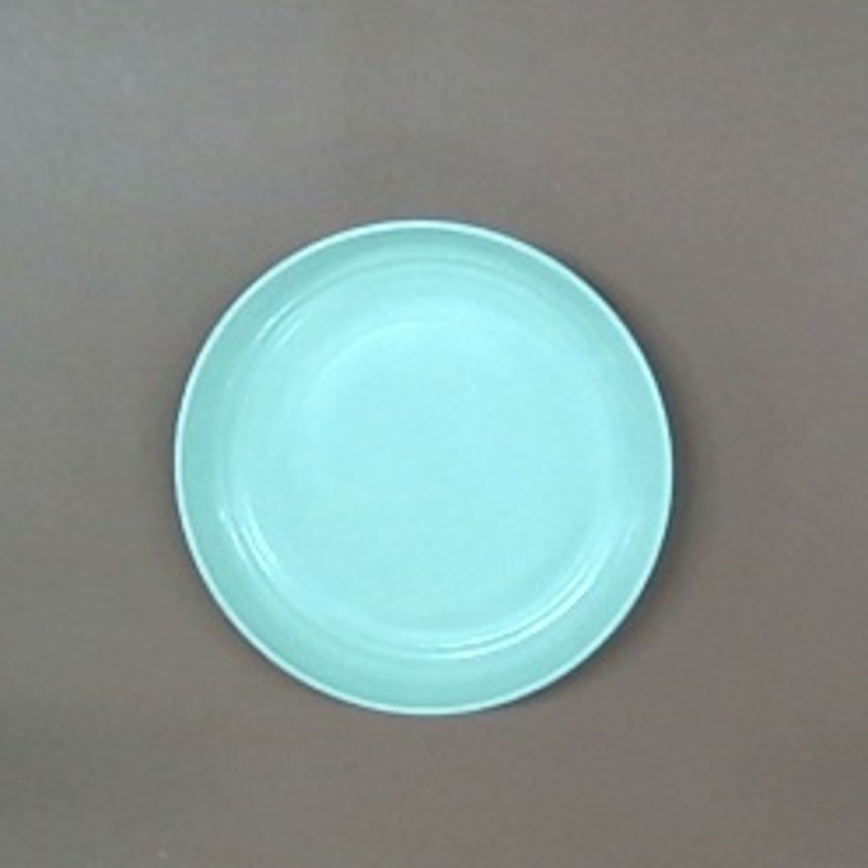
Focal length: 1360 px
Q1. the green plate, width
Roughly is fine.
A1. 20 cm

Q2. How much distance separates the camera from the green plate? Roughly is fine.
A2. 56 cm

